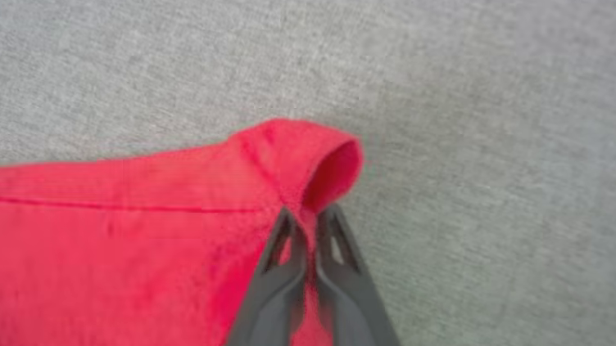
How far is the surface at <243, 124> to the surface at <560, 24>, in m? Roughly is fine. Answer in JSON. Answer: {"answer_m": 0.12}
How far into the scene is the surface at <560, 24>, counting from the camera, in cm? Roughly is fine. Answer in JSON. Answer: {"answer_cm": 14}
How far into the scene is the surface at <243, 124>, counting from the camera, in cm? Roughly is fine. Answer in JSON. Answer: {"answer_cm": 14}
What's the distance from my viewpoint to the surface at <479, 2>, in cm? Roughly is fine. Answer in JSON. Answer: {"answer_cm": 14}
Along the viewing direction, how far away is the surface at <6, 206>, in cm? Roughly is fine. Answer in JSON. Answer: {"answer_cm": 15}
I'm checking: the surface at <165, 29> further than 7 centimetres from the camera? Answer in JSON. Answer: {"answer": true}
